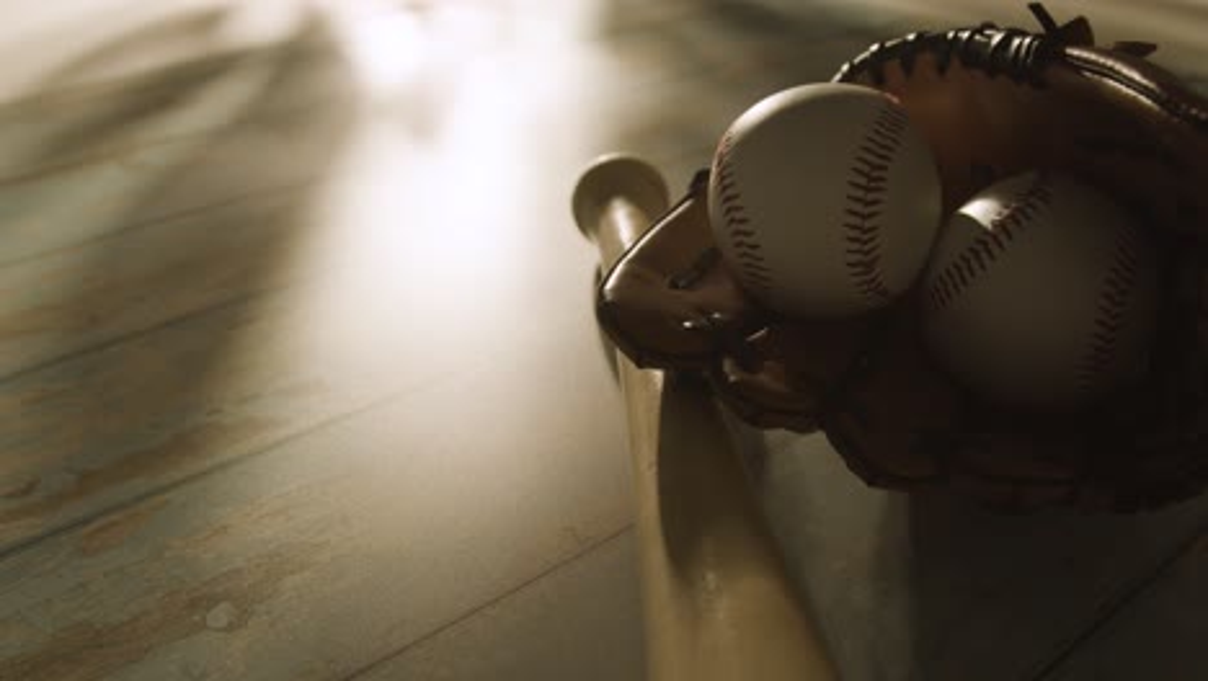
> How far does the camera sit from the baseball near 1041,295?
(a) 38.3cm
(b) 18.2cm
a
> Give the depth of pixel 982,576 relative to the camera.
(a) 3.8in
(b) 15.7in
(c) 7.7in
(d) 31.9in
b
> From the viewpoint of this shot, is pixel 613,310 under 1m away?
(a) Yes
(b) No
a
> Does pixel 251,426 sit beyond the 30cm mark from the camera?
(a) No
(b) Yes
b
